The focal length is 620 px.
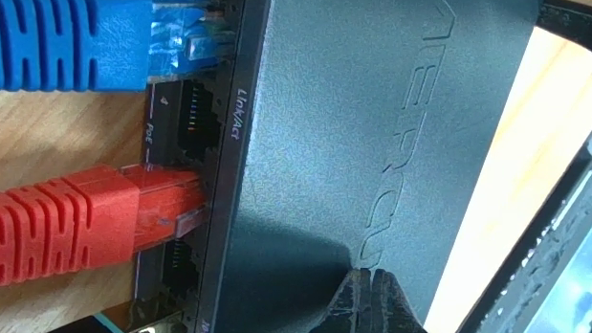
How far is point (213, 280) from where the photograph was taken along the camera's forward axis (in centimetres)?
11.1

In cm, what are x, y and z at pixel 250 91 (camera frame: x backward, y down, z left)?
(-9.8, -1.1, 0.7)

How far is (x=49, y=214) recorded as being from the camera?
9.0 centimetres

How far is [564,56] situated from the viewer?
0.267m

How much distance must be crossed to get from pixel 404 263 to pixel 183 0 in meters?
0.099

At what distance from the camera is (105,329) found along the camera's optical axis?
109mm

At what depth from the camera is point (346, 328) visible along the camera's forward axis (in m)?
0.102

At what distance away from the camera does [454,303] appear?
311 mm

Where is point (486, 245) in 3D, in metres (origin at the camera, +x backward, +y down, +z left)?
(-0.305, 0.040, -0.097)

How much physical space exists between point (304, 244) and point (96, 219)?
4.4cm

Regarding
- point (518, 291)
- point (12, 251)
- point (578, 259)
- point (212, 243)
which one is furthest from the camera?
point (578, 259)

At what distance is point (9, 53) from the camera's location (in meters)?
0.077

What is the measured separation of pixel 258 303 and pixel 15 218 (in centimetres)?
4.9

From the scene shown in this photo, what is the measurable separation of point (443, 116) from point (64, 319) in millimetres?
91

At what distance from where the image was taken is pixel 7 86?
0.257 feet

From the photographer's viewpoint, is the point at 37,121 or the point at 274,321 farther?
the point at 274,321

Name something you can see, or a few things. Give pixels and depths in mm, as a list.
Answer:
- red plug (76, 228): 94 mm
- blue plug (62, 33): 79 mm

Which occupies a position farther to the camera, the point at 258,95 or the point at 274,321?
the point at 274,321
